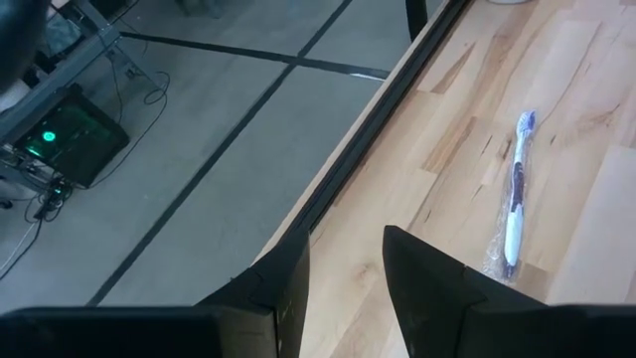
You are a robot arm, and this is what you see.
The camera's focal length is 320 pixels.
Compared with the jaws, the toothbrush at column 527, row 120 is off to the right.
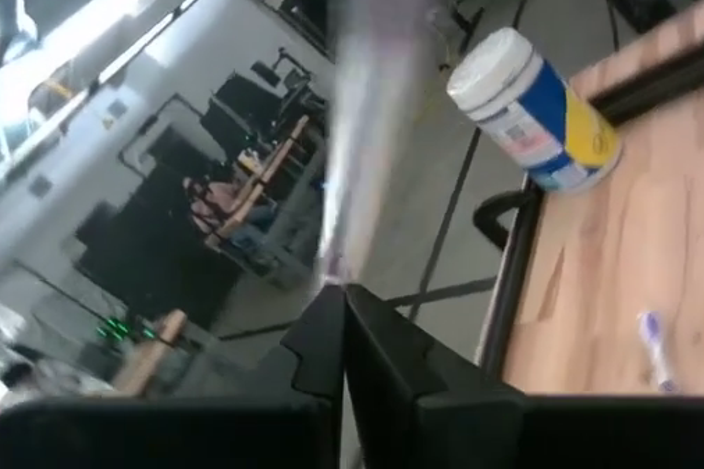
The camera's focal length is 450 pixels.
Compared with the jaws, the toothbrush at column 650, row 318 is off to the right.
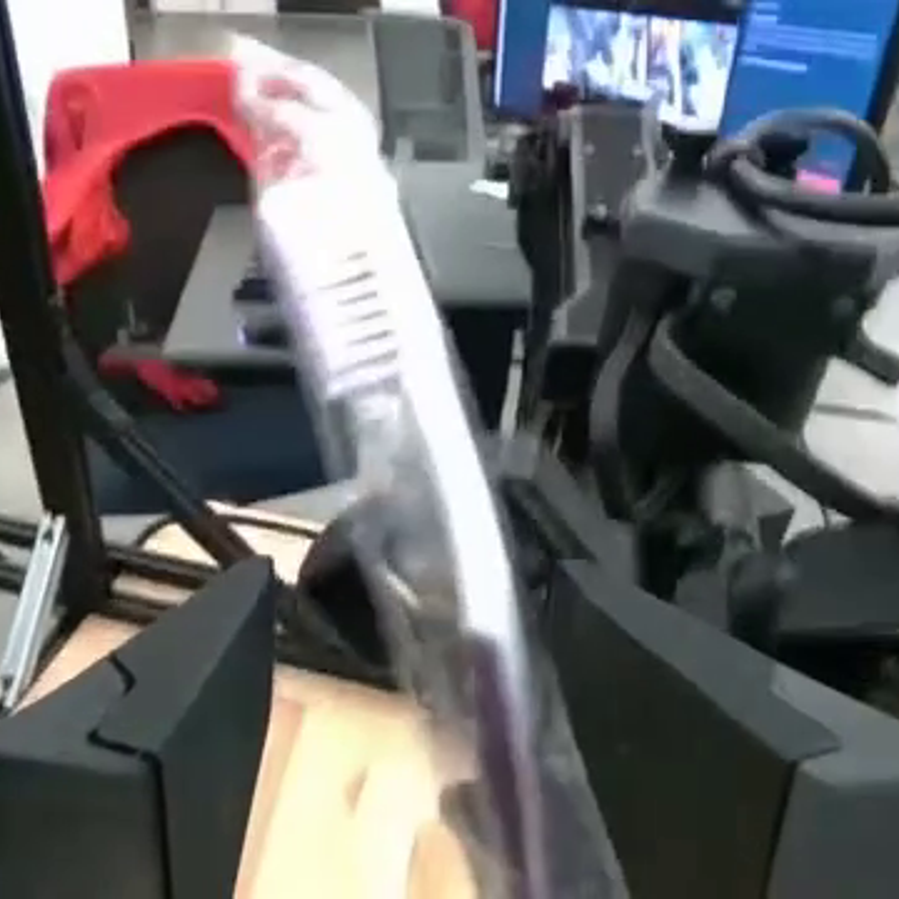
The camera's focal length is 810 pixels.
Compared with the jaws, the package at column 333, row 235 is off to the left.
